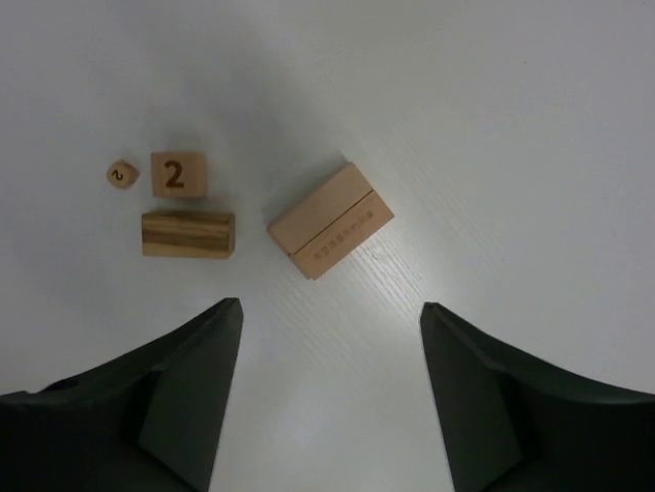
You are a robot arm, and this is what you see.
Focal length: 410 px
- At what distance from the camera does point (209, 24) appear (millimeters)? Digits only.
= 286
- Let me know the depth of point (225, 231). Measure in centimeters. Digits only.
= 28.5
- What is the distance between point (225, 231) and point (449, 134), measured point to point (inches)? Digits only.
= 7.2
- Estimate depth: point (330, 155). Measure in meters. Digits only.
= 0.308
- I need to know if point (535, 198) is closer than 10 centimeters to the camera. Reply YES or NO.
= NO
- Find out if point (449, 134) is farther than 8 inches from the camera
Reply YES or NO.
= YES
